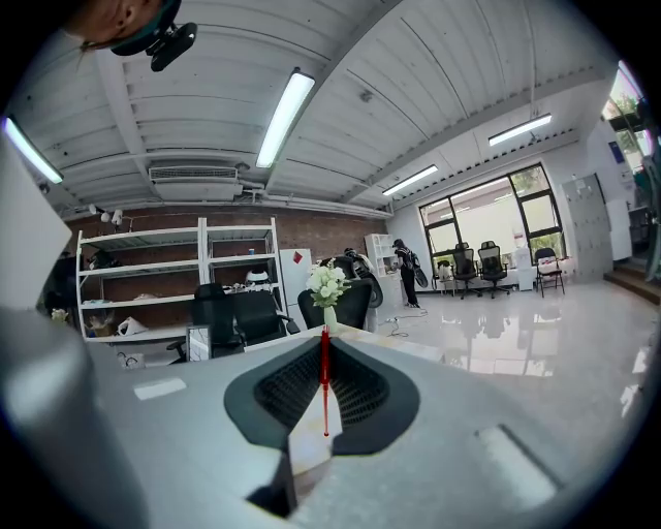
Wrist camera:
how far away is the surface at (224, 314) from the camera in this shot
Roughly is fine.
1.4 metres
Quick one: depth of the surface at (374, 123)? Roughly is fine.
1.6 metres
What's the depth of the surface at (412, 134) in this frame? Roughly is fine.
1.8 metres
